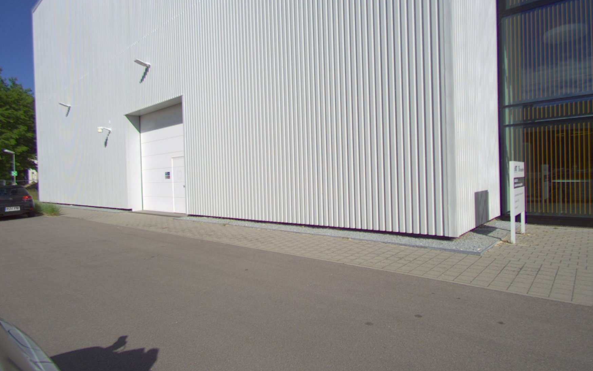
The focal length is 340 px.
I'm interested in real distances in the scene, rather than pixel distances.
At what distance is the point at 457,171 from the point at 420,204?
930 mm

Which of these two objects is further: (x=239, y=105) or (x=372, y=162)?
(x=239, y=105)

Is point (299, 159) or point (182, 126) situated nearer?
point (299, 159)

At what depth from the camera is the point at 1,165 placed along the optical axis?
128ft

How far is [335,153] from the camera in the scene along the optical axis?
790 cm

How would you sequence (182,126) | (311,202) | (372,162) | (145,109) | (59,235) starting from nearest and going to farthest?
(372,162)
(311,202)
(59,235)
(182,126)
(145,109)

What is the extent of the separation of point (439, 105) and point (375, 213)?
2486 mm

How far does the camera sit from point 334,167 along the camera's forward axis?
8.00 metres

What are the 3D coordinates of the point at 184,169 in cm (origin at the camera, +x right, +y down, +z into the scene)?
(-444, -63, 1355)

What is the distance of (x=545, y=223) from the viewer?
27.6ft

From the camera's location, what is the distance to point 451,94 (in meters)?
6.17

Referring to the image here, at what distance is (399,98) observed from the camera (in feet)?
22.3

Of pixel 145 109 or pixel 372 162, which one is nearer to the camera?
pixel 372 162

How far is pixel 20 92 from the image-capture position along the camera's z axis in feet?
128

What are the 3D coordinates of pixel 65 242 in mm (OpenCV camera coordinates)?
(-5815, 1398, 8611)

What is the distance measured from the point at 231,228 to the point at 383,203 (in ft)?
13.8

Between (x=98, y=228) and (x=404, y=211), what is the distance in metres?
9.48

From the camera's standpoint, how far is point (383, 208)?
7175 mm

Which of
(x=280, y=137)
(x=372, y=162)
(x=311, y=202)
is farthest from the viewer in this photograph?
(x=280, y=137)

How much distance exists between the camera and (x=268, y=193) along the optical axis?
31.0 ft

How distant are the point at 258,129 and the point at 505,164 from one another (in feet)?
22.1

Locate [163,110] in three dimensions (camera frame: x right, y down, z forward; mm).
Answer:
(-5696, -3124, 14563)

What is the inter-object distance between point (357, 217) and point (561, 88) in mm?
5832
